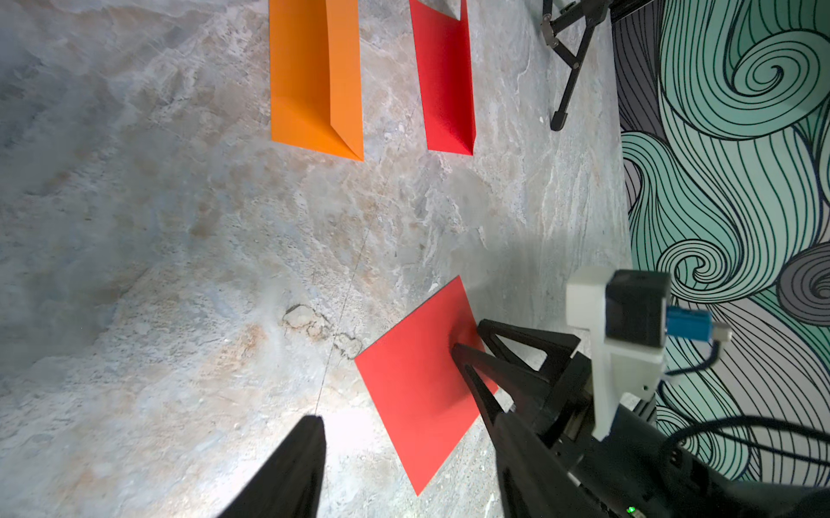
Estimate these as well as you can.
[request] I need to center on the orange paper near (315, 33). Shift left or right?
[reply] left
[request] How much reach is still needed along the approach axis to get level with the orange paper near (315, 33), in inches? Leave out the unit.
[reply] 6.8
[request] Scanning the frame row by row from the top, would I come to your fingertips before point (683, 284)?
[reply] no
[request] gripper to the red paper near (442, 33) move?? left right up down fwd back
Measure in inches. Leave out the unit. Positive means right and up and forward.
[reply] [+1.2, +5.7, +10.4]
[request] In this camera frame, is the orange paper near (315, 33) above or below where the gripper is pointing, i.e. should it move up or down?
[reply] up
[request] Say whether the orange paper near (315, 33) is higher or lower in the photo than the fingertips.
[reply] higher
